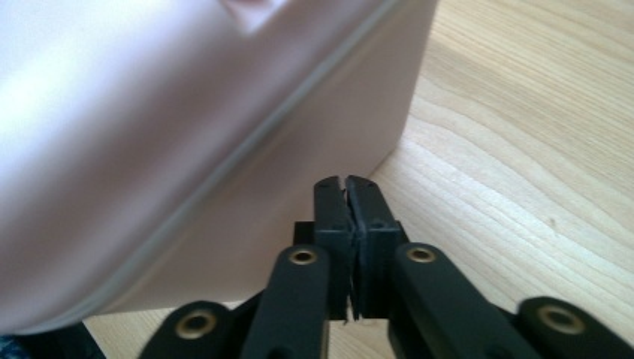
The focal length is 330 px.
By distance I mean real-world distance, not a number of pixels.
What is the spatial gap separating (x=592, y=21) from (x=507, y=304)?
0.621 ft

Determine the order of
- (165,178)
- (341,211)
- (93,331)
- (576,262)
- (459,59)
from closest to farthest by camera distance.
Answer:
(165,178) → (341,211) → (576,262) → (93,331) → (459,59)

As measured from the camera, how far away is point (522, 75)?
0.663ft

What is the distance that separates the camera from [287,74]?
6.5 centimetres

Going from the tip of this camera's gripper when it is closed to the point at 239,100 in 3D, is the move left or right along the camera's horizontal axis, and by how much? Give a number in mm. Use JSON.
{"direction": "left", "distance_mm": 23}

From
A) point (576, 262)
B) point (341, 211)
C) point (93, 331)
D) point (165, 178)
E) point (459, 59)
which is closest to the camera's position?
point (165, 178)

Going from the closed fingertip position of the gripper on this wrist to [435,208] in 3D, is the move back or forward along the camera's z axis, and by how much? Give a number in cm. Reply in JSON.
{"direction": "forward", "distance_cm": 7.0}

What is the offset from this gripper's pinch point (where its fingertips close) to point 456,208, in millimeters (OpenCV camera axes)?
(69, 10, 69)

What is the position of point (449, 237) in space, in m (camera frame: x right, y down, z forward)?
(0.072, 0.032, 0.176)

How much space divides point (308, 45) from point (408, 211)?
0.138 m

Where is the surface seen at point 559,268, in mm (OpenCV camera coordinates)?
(124, 46, 164)

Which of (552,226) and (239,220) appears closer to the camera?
(239,220)

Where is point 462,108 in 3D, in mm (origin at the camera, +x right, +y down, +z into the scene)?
(90, -44, 200)

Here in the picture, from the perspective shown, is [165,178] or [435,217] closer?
[165,178]

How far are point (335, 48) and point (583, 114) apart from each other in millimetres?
193

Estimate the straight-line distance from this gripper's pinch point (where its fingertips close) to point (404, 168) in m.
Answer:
0.092

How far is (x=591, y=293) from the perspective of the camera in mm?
159

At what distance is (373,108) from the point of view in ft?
0.346

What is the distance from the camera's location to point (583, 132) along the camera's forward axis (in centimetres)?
18.5

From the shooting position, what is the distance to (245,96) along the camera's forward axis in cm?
6.2

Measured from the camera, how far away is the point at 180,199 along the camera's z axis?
63mm

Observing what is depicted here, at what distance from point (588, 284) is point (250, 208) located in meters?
0.177

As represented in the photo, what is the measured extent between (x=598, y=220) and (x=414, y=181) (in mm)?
95

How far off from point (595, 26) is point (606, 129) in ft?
0.244

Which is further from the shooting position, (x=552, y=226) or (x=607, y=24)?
(x=607, y=24)

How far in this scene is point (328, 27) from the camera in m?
0.067

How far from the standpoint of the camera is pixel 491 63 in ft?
0.683
